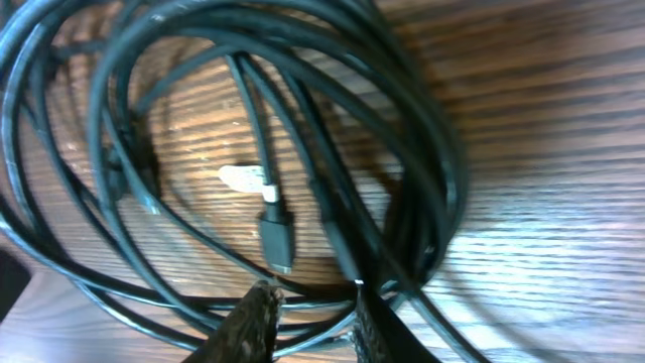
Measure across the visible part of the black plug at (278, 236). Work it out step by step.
True size ≈ 1.3 cm
Edge pixels: (260, 236), (294, 236)
Size in the image = 294 − 260 = 34 px
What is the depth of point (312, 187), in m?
0.10
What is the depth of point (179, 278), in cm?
16.4
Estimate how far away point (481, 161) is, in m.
0.09
